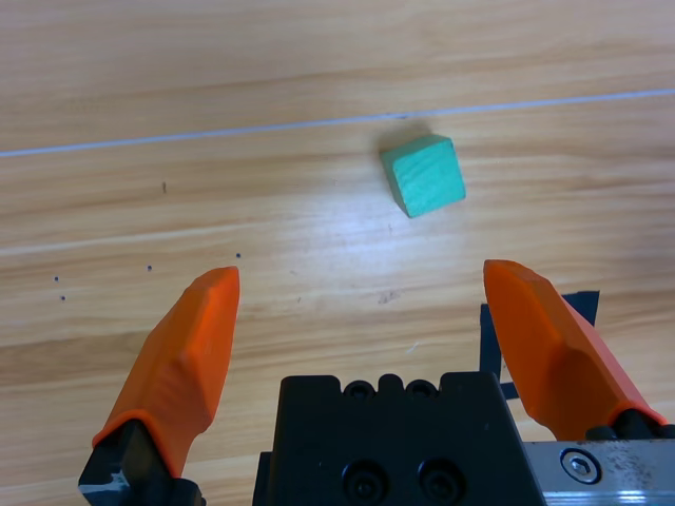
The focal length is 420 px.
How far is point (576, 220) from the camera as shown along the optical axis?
1.058 feet

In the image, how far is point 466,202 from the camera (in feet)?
1.02

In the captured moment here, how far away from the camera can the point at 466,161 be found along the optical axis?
300 millimetres

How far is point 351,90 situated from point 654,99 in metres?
0.22

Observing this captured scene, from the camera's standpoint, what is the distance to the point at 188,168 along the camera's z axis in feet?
0.94

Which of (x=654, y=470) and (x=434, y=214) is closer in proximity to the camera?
(x=654, y=470)

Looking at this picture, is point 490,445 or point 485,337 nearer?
point 490,445

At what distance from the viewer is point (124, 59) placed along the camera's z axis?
26.2 cm

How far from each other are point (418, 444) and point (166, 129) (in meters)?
0.27

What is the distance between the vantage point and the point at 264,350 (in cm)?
34.2

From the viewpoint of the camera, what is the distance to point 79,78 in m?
0.26

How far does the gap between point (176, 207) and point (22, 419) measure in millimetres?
235

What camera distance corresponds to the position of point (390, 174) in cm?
27.6

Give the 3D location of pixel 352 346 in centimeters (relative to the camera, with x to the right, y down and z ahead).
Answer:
(1.4, 7.5, 34.7)

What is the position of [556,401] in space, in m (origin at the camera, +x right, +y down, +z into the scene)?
(0.053, 0.035, 0.098)

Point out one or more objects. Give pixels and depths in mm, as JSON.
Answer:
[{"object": "teal-green cube", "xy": [422, 175], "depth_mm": 260}]

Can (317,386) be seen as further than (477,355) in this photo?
No

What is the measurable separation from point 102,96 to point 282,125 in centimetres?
11.7
